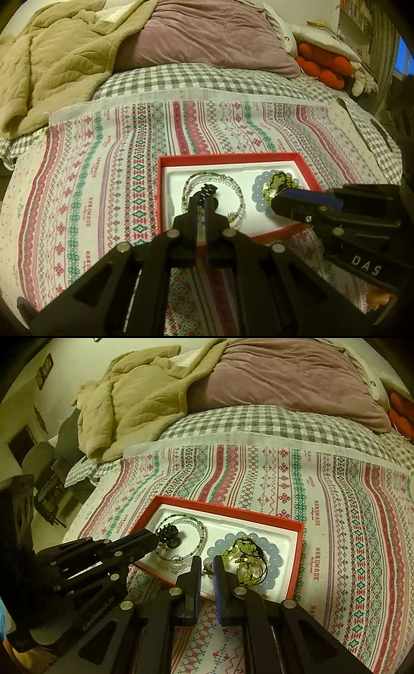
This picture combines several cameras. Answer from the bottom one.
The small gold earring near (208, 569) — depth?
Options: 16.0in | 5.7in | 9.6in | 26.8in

5.7in

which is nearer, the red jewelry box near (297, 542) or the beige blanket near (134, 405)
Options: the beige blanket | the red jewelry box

the red jewelry box

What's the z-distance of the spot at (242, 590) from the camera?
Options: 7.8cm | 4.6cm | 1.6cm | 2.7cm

7.8cm

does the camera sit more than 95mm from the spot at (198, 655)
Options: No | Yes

Yes

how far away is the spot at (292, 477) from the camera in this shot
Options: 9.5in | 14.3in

9.5in

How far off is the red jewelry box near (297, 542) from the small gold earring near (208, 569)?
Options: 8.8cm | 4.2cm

8.8cm

